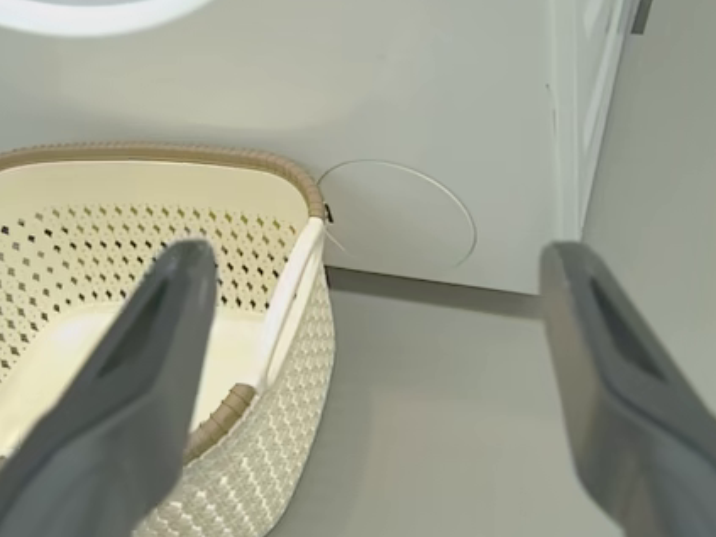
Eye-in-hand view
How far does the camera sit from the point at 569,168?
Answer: The depth is 463 millimeters.
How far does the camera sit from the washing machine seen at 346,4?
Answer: The depth is 393 millimeters.
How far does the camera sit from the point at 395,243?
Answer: The depth is 528 millimeters.
